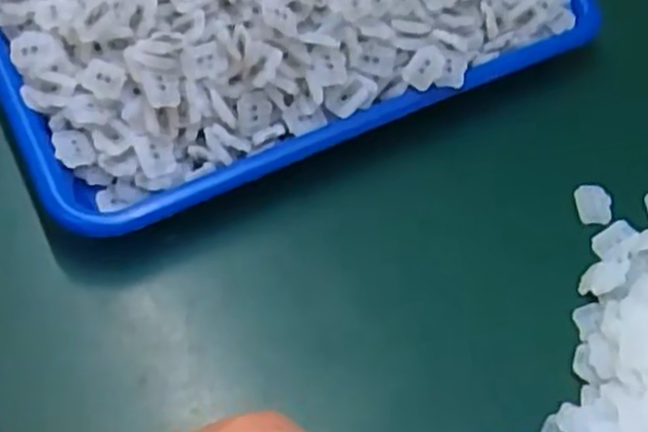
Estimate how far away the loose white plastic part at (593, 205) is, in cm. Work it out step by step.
Opposite edges: (593, 185), (593, 225)
Real size ≈ 2.1 cm
Size in the image = 225 - 185 = 40 px
Focal length ≈ 760 px
Distance from the camera = focal length × real size / size in the image = 760 × 2.1 / 40 = 39.9 cm
